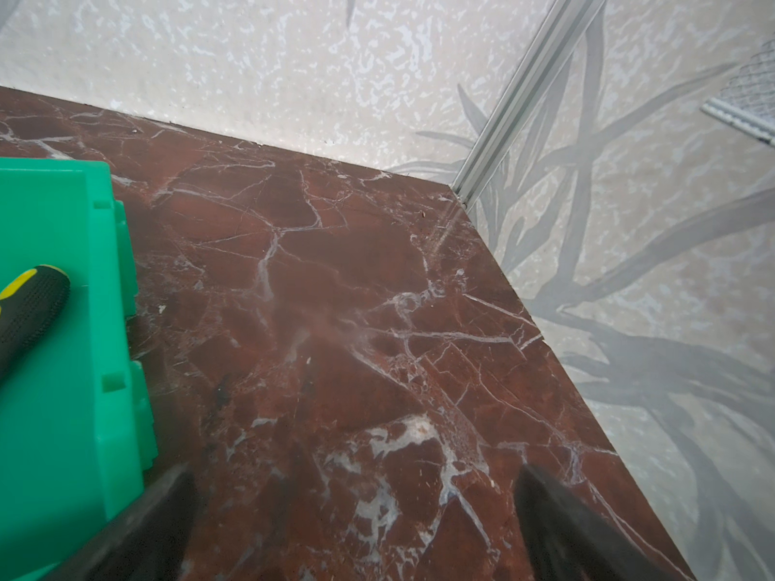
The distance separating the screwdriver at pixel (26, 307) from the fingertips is 18.7 cm.
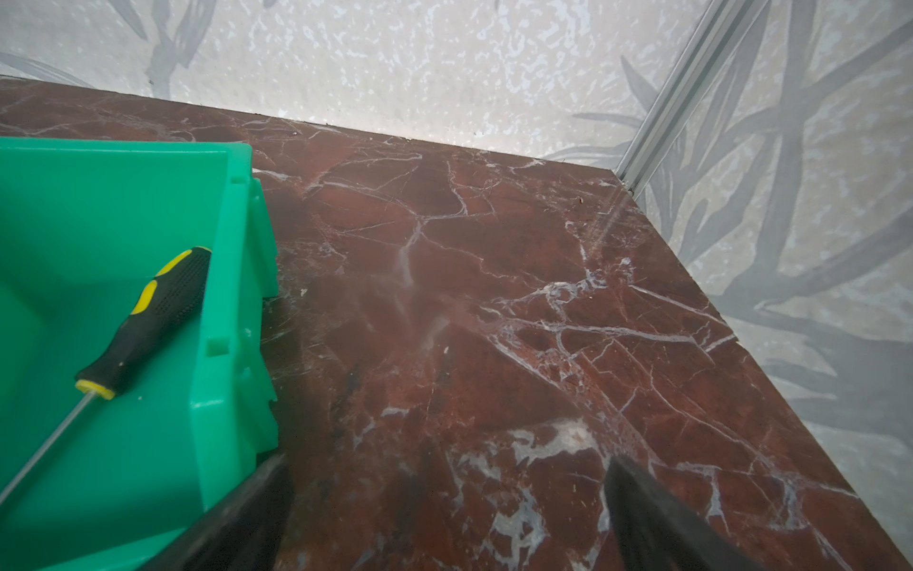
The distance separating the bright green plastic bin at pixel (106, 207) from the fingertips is 20.9 cm.
